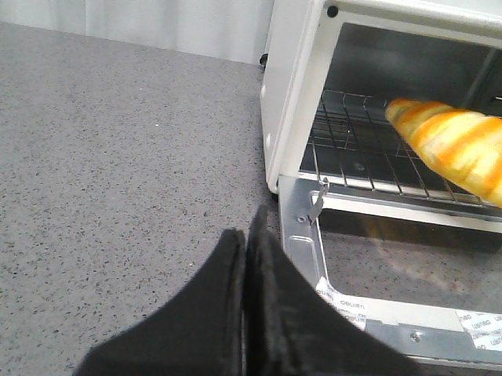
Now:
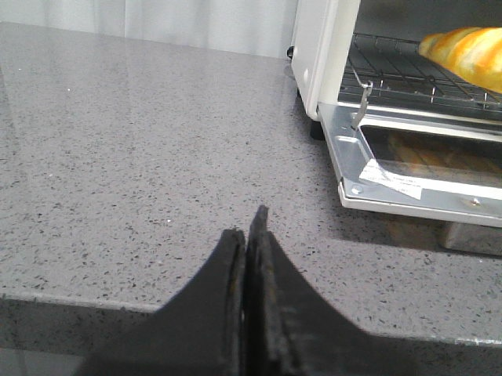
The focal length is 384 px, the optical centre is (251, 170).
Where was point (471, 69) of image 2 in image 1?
[432, 159]
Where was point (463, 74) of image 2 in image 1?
[423, 159]
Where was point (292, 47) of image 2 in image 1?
[265, 55]
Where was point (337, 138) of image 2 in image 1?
[291, 238]
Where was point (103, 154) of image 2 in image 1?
[50, 246]
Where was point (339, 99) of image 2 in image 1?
[301, 169]
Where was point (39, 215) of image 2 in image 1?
out of view
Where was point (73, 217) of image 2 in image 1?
[14, 353]
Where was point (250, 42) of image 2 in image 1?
[222, 46]
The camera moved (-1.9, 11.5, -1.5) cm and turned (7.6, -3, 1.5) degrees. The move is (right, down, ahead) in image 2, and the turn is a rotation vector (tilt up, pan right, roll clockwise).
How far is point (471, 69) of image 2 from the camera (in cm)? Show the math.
Match in image 1: (432, 159)
Lens distortion: small
With the camera's turn undone = (432, 159) rotated by (-7.6, 3, -1.5) degrees = (458, 205)
Shift in y = 205 - 69 = 136 px
Pixels from centre = 205 - 170 = 35 px
Depth = (focal length × move down - pixels from centre × move ahead) / shift = (384 × 11.5 - 35 × (-1.5)) / 136 = (4416 - (-52.5)) / 136 = 4468.5 / 136 = 32.9 cm
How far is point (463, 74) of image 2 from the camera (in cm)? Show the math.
Match in image 1: (423, 159)
Lens distortion: small
With the camera's turn undone = (423, 159) rotated by (-7.6, 3, -1.5) degrees = (449, 206)
Shift in y = 206 - 74 = 132 px
Pixels from centre = 206 - 170 = 36 px
Depth = (focal length × move down - pixels from centre × move ahead) / shift = (384 × 11.5 - 36 × (-1.5)) / 132 = (4416 - (-54)) / 132 = 4470 / 132 = 33.9 cm
